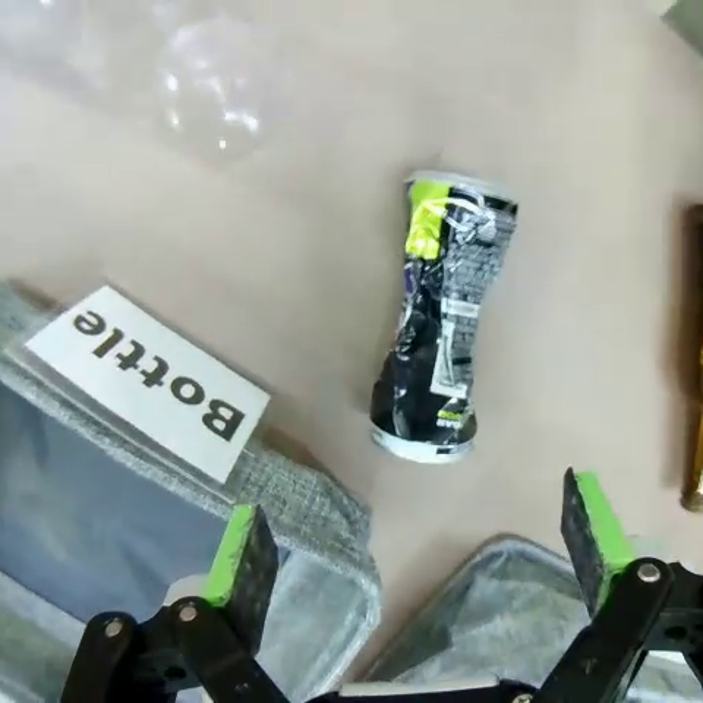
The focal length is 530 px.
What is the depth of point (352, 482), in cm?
30.1
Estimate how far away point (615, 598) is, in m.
0.085
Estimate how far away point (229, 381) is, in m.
0.262
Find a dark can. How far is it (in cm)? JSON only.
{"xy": [441, 330], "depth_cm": 23.9}
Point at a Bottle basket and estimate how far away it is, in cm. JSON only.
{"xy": [305, 497], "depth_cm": 24.9}
